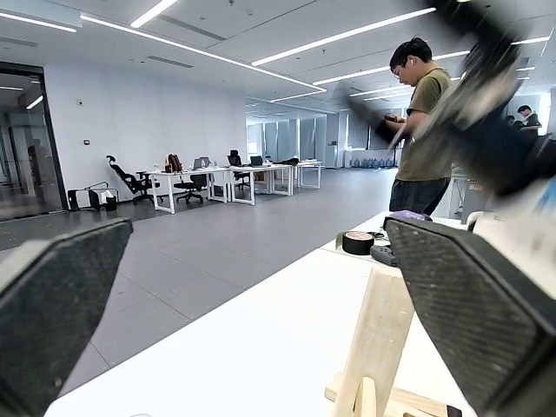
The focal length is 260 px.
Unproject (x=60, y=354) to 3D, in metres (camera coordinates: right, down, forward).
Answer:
(-0.056, 0.036, 0.068)

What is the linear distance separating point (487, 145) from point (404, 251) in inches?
7.31

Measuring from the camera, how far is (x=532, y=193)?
19.8 cm

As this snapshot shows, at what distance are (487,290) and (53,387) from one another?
0.351 feet

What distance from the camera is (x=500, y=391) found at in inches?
2.20

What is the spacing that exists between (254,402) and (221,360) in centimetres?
8.5

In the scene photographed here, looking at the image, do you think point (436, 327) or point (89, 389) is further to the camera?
point (89, 389)

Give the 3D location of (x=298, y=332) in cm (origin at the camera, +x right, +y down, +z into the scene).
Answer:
(4.0, 19.3, 44.5)

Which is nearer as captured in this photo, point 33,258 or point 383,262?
point 33,258

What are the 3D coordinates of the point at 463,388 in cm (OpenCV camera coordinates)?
(4.6, 4.2, 6.5)

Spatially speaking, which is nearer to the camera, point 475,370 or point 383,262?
point 475,370

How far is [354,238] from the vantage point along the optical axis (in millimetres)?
764

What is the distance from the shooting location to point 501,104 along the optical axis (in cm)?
19.4

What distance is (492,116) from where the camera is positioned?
0.20m

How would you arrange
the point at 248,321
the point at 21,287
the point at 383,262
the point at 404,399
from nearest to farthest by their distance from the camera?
the point at 21,287 < the point at 404,399 < the point at 248,321 < the point at 383,262

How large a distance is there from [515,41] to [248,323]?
48.1cm

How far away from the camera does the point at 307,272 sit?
0.67 meters

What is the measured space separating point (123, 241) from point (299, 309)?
0.46 m

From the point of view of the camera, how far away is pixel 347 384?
250 millimetres

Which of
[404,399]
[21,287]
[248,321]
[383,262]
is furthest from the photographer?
[383,262]

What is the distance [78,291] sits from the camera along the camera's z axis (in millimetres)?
72

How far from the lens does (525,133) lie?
0.20 m
